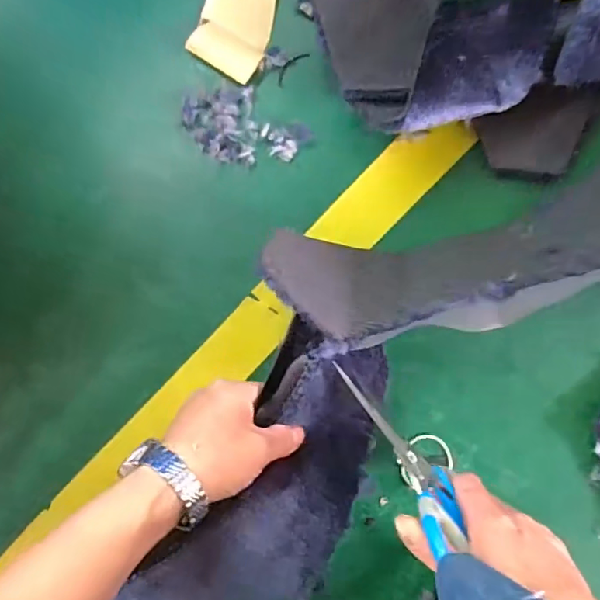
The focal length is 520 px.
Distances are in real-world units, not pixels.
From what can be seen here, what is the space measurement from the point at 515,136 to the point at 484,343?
162 mm

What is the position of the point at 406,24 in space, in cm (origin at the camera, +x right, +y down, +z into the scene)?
(8.0, -20.6, 40.1)

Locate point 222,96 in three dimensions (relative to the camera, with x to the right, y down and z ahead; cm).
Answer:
(-6.4, -16.8, 43.9)

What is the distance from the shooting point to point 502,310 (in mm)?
349

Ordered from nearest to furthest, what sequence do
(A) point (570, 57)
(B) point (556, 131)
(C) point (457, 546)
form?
(C) point (457, 546)
(A) point (570, 57)
(B) point (556, 131)

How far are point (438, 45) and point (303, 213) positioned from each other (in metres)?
0.173

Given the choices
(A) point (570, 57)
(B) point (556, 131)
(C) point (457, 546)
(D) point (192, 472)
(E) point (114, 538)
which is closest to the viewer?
(E) point (114, 538)

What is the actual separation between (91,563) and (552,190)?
0.386 m

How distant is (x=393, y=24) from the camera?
403 mm

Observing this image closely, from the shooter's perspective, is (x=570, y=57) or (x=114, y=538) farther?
(x=570, y=57)

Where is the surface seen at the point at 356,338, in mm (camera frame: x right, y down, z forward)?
(38, 26, 347)

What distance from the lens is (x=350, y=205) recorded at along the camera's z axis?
432mm

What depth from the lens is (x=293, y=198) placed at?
463 millimetres

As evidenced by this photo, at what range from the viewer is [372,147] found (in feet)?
1.527

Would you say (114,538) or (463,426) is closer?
(114,538)

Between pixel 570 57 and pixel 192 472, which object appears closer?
pixel 192 472

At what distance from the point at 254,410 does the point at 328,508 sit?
0.083 metres

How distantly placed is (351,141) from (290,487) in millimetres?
292

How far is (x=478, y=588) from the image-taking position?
0.256 metres

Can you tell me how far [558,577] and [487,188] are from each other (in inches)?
10.92

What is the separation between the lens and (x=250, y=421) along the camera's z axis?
31.9 cm

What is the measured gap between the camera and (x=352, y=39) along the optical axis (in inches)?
15.94

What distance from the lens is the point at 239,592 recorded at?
34.0cm
